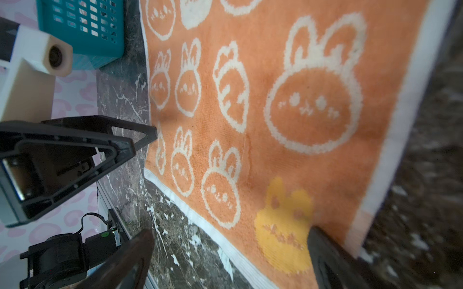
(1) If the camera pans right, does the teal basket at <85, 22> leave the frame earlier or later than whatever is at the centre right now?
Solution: earlier
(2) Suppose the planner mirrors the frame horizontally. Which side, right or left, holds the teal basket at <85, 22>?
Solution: right
